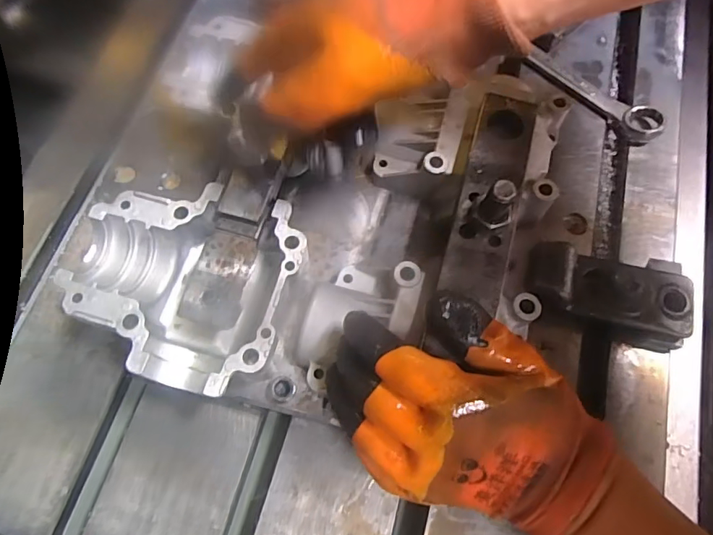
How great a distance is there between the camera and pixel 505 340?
0.273m

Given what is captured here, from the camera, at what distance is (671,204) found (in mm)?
423

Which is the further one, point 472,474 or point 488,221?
point 488,221

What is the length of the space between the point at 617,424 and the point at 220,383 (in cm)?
28.4

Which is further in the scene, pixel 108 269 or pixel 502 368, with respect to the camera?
pixel 108 269

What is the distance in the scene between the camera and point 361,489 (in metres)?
0.334

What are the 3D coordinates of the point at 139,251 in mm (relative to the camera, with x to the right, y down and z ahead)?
(-152, -11, 343)

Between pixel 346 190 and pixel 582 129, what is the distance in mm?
232

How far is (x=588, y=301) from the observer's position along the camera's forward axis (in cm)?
36.0

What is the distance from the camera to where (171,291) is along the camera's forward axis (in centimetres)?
34.9

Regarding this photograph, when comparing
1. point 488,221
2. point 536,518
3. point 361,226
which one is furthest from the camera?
point 361,226

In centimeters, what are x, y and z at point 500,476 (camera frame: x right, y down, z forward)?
(7.2, 10.5, 24.8)

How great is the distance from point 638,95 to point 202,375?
18.17 inches

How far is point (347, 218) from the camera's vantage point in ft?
1.262

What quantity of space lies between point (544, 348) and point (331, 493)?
18.9cm

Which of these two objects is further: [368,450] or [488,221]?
[488,221]

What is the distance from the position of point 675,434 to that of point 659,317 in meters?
0.147

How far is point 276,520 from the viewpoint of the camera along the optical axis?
326mm

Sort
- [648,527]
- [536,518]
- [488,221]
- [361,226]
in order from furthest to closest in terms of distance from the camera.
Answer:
1. [361,226]
2. [488,221]
3. [536,518]
4. [648,527]

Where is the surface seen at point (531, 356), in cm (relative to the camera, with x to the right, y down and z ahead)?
(9.6, 4.8, 26.9)

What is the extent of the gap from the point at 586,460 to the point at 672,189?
0.292 m

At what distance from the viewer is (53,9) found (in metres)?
1.283

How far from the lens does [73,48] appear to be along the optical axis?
1.359m
